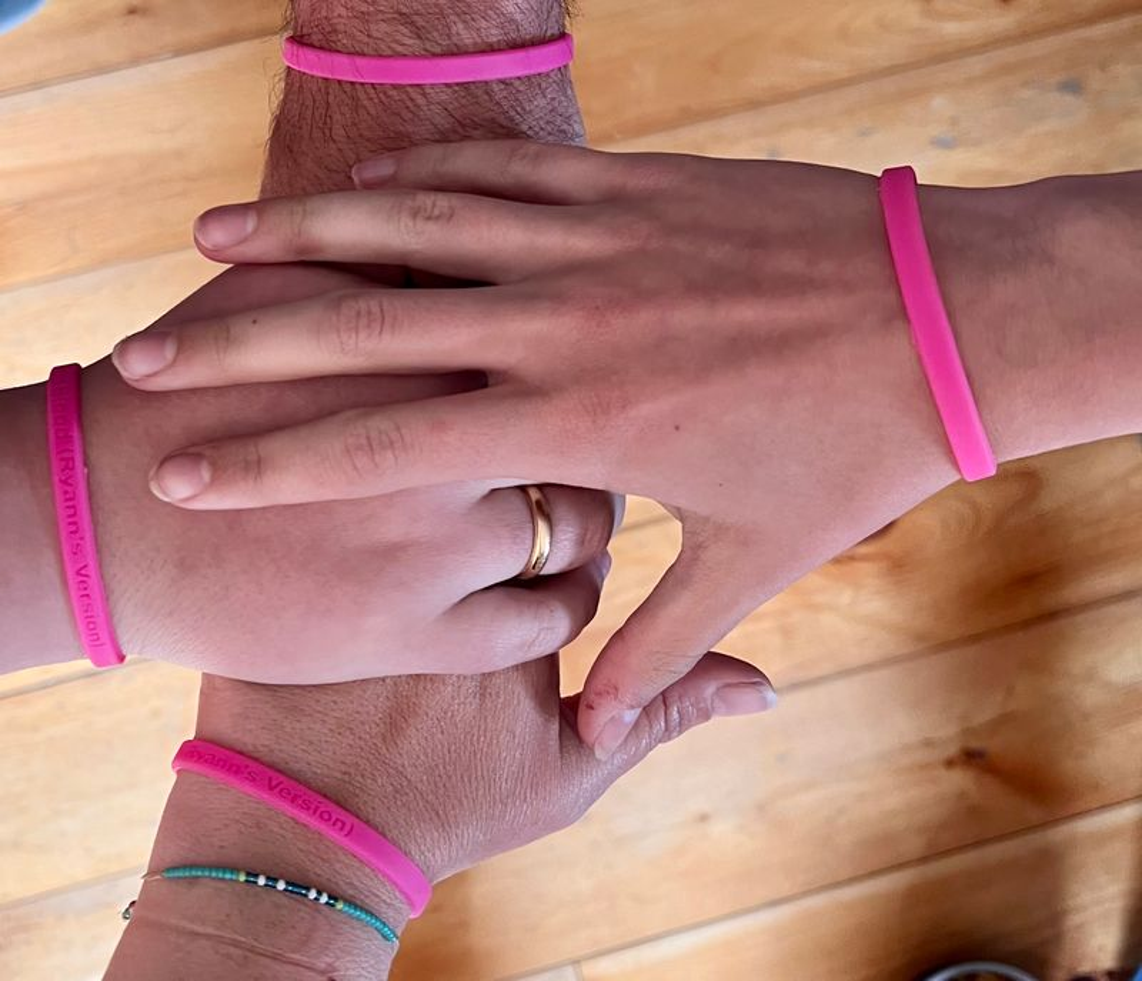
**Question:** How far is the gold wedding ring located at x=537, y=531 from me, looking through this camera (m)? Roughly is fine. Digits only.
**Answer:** 0.35

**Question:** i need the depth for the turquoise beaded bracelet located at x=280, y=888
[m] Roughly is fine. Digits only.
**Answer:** 0.34

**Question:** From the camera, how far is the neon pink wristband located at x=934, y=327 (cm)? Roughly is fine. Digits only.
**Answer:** 30

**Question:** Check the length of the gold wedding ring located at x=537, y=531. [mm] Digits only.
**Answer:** 20

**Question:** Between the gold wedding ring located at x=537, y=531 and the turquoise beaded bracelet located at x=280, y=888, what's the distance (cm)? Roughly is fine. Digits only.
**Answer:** 9

